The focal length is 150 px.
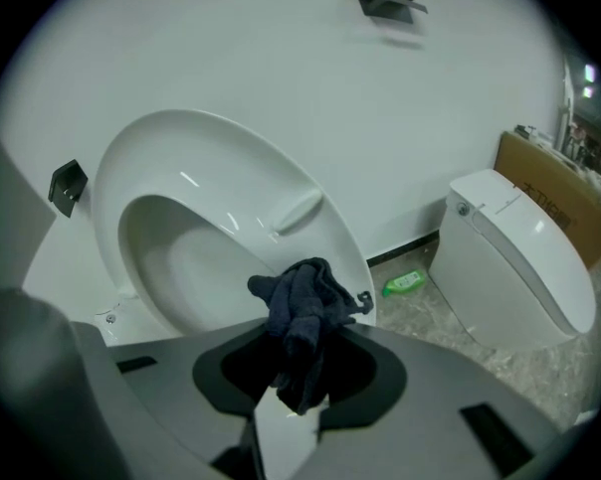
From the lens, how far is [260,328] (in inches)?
3.24

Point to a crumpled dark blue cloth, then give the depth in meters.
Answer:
(302,327), 0.081 meters

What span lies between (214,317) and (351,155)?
1.665 feet

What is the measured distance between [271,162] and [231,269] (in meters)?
0.132

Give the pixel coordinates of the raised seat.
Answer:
[209,228]

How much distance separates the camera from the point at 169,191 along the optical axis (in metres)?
0.097

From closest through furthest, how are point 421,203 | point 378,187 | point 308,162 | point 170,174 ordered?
point 170,174
point 308,162
point 378,187
point 421,203

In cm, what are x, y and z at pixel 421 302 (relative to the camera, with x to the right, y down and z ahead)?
(59.4, 30.3, 58.5)

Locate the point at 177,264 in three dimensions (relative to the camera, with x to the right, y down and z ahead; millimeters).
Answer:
(-151, 30, 153)

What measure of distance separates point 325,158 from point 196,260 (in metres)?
0.403

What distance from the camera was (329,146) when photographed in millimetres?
376

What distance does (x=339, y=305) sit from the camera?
0.322 feet

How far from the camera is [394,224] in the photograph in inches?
24.32

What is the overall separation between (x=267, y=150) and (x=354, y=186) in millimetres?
441

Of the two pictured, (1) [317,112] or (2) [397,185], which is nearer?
(1) [317,112]

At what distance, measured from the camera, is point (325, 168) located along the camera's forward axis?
41.8cm

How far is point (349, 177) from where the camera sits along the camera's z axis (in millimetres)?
446

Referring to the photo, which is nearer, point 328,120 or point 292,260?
point 292,260

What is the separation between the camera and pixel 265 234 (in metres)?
0.123
